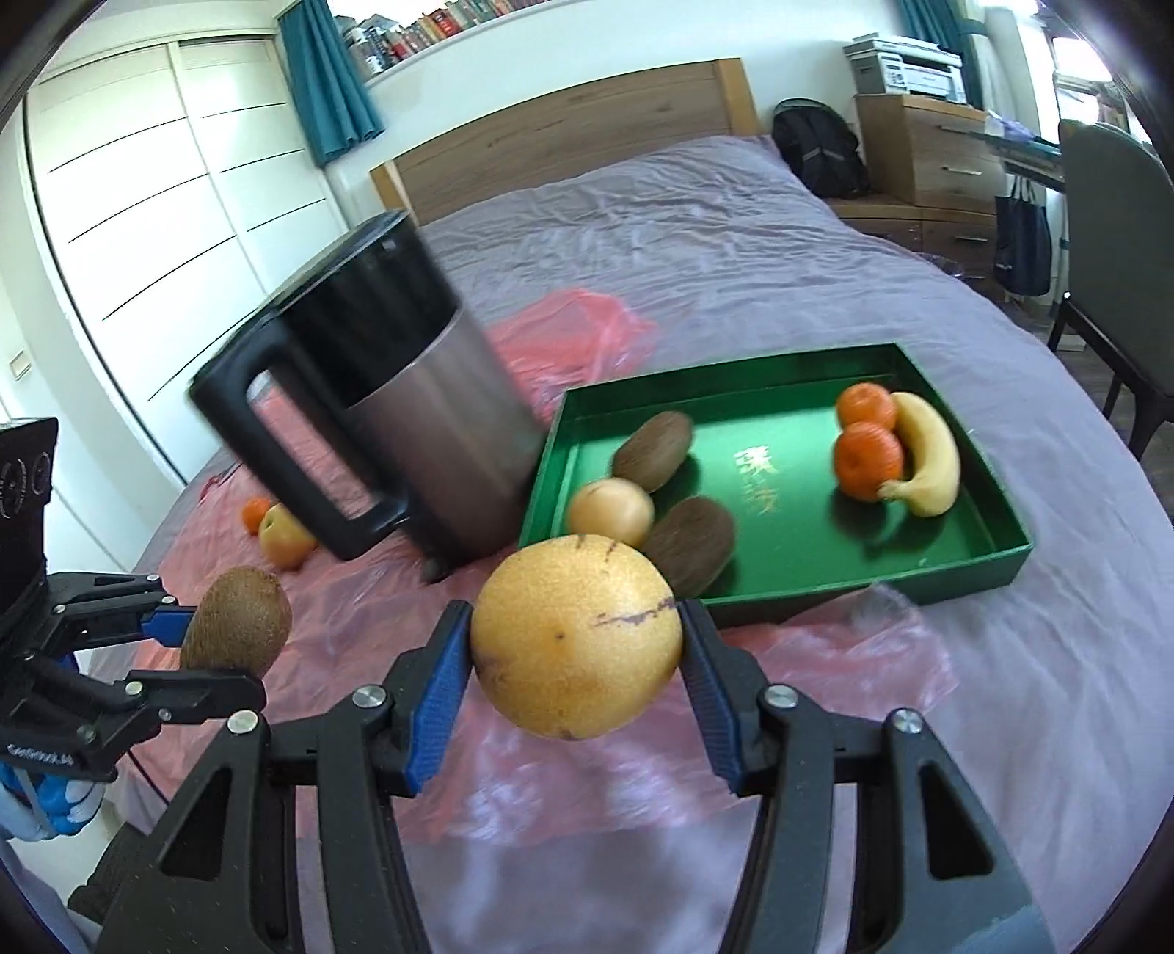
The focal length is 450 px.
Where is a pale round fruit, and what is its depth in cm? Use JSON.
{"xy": [577, 624], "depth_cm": 9.4}
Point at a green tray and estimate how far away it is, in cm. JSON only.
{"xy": [764, 415], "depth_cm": 32.1}
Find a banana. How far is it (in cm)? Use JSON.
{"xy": [923, 432], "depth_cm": 22.2}
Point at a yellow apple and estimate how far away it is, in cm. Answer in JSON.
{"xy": [287, 541], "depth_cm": 37.8}
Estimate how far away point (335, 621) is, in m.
0.302
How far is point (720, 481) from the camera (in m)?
0.289
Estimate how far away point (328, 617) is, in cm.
30.8
